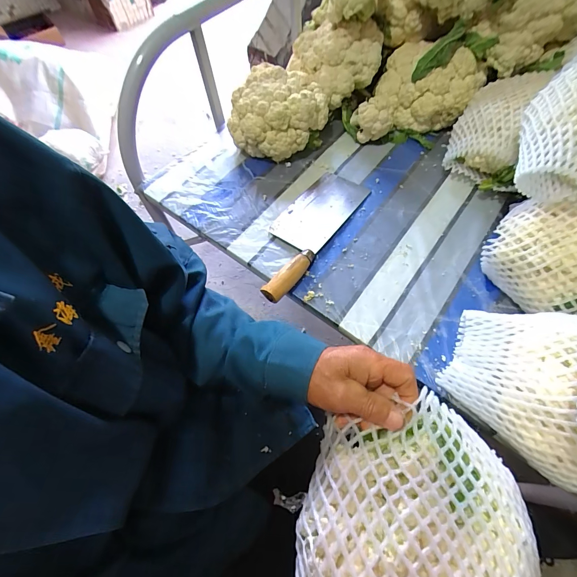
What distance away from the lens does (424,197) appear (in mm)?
551

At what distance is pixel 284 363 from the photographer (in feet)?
0.978

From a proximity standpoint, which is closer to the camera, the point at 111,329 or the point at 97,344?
the point at 97,344

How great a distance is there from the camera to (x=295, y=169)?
61.2cm

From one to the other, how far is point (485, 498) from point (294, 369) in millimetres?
185

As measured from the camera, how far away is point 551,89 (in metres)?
0.382

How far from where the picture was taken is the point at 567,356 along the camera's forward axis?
31.5 cm

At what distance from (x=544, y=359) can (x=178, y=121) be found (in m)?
1.393

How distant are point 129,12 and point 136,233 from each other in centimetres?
178.0

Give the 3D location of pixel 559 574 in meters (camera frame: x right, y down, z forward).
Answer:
(0.529, 0.558, 0.618)

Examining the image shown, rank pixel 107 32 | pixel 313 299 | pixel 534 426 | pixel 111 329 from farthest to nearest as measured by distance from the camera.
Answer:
pixel 107 32, pixel 313 299, pixel 534 426, pixel 111 329

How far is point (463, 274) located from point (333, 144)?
1.168 ft

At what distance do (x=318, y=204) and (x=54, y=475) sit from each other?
49.5 centimetres

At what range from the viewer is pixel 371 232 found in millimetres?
527

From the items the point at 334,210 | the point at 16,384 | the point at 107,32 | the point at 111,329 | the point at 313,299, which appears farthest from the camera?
the point at 107,32

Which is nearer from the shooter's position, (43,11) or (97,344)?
(97,344)

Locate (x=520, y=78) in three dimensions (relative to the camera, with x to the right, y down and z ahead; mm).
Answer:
(369, -334, 505)

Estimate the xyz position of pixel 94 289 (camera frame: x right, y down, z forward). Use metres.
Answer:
(-0.155, 0.001, 0.253)

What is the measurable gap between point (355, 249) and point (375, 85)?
37.0cm

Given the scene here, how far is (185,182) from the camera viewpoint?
60.3 centimetres

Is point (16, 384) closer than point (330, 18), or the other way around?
point (16, 384)

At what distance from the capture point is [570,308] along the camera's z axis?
0.374 m

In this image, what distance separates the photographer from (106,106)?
120.1 cm
